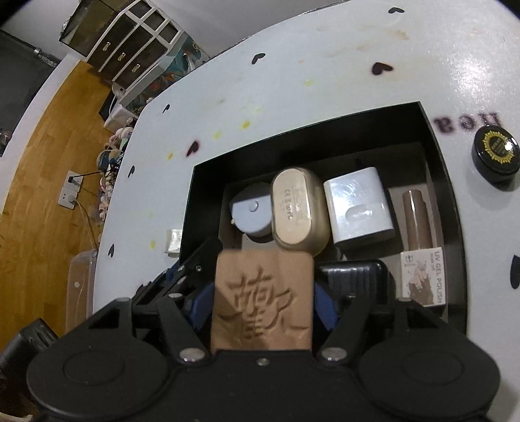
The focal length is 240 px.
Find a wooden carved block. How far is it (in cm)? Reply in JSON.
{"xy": [262, 305], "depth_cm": 11.0}
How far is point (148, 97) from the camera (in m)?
0.848
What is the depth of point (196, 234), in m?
0.209
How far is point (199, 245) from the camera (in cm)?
21.0
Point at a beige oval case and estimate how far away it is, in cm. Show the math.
Position in the image: (300, 217)
Edge pixels: (272, 212), (327, 210)
Size in the image = sqrt((327 - 272)^2 + (212 - 210)^2) = 55 px
Actual size ≈ 4.1 cm
Depth = focal length * actual size / size in the image = 240 * 4.1 / 55 = 17.9 cm
